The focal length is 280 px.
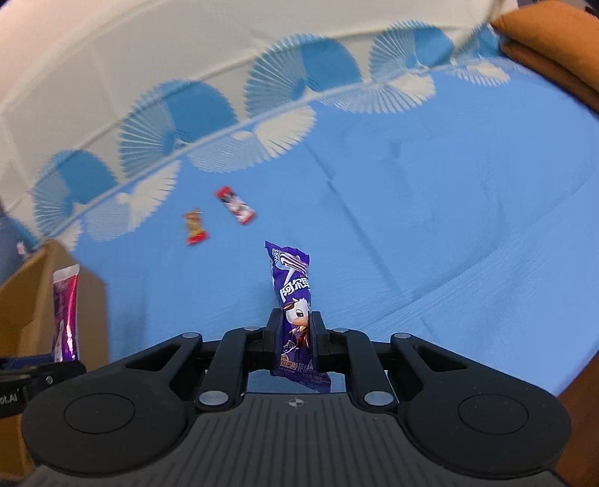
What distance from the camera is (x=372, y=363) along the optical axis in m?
0.073

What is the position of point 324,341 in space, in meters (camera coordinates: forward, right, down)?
(0.100, 0.010, 0.033)

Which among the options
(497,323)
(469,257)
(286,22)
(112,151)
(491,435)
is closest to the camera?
(491,435)

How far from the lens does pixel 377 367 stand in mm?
71

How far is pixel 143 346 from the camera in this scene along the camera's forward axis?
0.296 meters

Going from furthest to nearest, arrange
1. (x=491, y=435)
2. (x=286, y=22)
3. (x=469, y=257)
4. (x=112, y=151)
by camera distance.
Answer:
(x=112, y=151), (x=286, y=22), (x=469, y=257), (x=491, y=435)

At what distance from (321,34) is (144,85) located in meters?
0.383

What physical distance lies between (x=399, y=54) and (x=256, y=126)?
1.286ft

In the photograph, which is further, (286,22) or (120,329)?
(286,22)

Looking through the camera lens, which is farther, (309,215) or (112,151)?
(112,151)

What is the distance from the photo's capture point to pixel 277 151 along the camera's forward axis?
459mm

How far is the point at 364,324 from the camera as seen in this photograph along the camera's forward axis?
0.247m

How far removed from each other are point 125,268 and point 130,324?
0.115 meters

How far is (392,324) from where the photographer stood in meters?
0.237

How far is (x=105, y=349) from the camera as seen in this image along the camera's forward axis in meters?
0.305

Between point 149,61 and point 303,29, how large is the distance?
12.68 inches

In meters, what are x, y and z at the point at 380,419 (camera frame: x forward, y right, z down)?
(0.049, 0.017, 0.035)

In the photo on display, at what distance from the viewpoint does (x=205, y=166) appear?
497mm

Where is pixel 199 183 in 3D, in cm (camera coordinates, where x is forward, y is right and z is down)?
(46.9, -17.4, -11.9)

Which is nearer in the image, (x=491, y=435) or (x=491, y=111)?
(x=491, y=435)

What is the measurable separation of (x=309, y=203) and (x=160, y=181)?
34.4 centimetres

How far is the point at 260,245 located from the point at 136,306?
19.8 centimetres

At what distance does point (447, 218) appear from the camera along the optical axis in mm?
285
